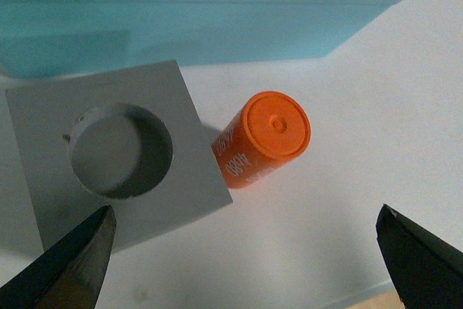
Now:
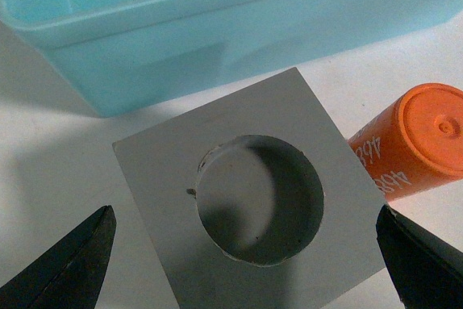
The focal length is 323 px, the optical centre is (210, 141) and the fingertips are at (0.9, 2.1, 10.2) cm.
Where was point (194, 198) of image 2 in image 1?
[67, 143]
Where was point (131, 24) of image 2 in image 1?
out of view
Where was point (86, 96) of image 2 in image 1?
out of view
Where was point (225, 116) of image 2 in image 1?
[108, 85]
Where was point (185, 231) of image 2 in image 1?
[54, 166]
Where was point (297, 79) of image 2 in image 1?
[173, 69]
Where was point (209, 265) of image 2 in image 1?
[68, 194]
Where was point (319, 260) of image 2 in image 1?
[158, 202]
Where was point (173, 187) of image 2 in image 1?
[51, 131]
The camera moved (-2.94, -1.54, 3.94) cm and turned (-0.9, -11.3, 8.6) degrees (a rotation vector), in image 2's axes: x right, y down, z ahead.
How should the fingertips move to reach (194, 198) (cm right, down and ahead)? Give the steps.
In image 1: (67, 143)
Lens distortion: small
With the camera's turn undone = (67, 143) rotated by (0.9, 11.3, -8.6) degrees = (139, 153)
Disparity in x = 139 − 194 = -55 px
Pixels from centre = 139 − 210 = -71 px
Depth = (focal length × move right − pixels from centre × move ahead) ÷ disparity = (323 × (-2.94) − (-71) × 3.94) ÷ (-55) = (-949.62 − (-279.74)) ÷ (-55) = -669.88 ÷ (-55) = 12.2 cm
Right of the camera = (x − centre x) × depth ÷ focal length = (194 − 210) × 12.2 ÷ 323 = -0.6 cm
Down from the camera = (y − centre y) × depth ÷ focal length = (198 − 141) × 12.2 ÷ 323 = 2.2 cm
From the fingertips = (right, down, depth) − fingertips = (-0.6, 2.2, 12.2) − (0.9, 2.1, 10.2) = (-1.5, 0.1, 2.0) cm
Would closing now pinch that exact spot? no
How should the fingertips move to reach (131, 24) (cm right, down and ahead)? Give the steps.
In image 1: out of view, so can't triangulate
Depth ≈ 13.5 cm
Right of the camera = (x − centre x) × depth ÷ focal length = (131 − 210) × 13.5 ÷ 323 = -3.3 cm
Down from the camera = (y − centre y) × depth ÷ focal length = (24 − 141) × 13.5 ÷ 323 = -4.9 cm
From the fingertips = (right, down, depth) − fingertips = (-3.3, -4.9, 13.5) − (0.9, 2.1, 10.2) = (-4.2, -7.0, 3.3) cm
Would closing now pinch that exact spot? no
